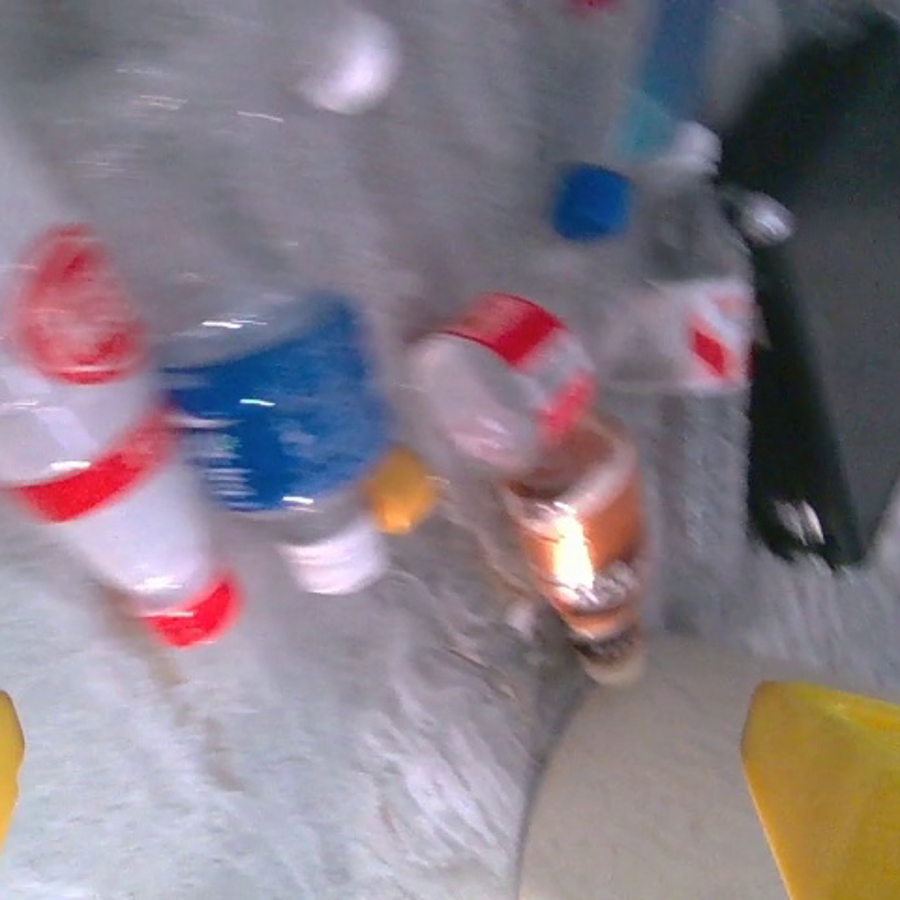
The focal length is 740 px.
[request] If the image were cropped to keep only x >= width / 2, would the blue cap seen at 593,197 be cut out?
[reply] No.
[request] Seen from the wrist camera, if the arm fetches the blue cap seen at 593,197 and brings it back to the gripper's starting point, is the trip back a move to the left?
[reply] Yes.
